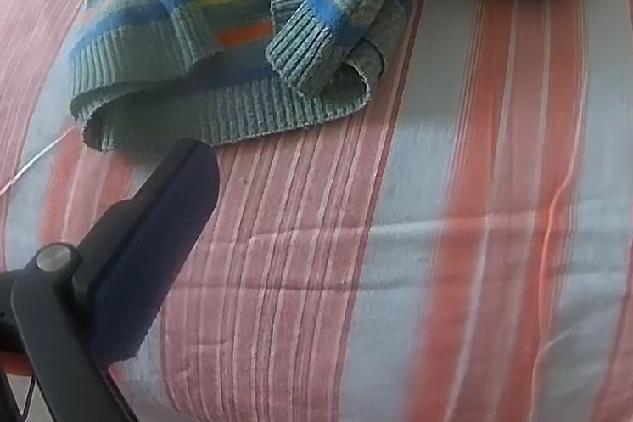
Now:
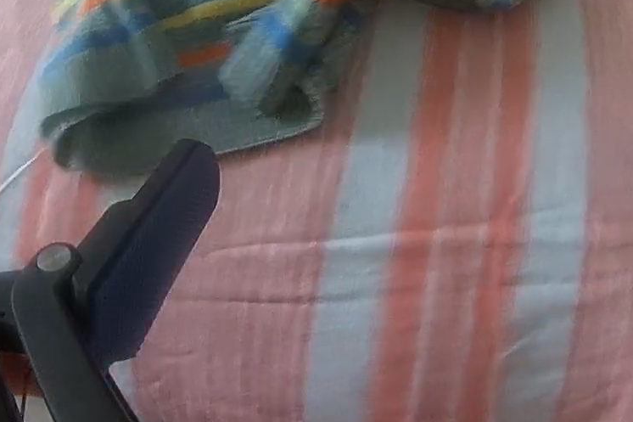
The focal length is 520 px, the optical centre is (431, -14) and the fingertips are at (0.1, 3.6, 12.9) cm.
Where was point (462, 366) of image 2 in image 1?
[507, 357]
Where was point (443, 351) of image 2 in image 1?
[487, 342]
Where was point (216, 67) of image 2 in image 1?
[259, 46]
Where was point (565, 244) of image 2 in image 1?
[612, 234]
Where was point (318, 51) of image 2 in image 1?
[368, 31]
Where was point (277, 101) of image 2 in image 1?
[322, 82]
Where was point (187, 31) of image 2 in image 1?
[225, 9]
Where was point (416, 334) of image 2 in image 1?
[462, 323]
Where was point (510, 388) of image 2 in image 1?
[552, 380]
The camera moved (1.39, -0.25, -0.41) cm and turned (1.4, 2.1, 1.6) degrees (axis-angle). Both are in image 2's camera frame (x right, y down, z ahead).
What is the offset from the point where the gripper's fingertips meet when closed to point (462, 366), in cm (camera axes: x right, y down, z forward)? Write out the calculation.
In image 1: (507, 357)
Lens distortion: too large to triangulate
Depth: about 15.2 cm
Right of the camera: about 1.1 cm
Down from the camera: about 13.8 cm
From the fingertips = (right, down, depth) - fingertips = (1.1, 13.8, 15.2) - (0.1, 3.6, 12.9) = (1.0, 10.2, 2.3) cm
Would closing now pinch that exact spot? no
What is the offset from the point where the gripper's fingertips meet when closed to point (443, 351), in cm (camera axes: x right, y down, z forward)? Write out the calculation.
In image 1: (487, 342)
Lens distortion: too large to triangulate
Depth: about 15.5 cm
Right of the camera: about 0.4 cm
Down from the camera: about 13.3 cm
From the fingertips = (right, down, depth) - fingertips = (0.4, 13.3, 15.5) - (0.1, 3.6, 12.9) = (0.3, 9.7, 2.6) cm
Would closing now pinch that exact spot? no
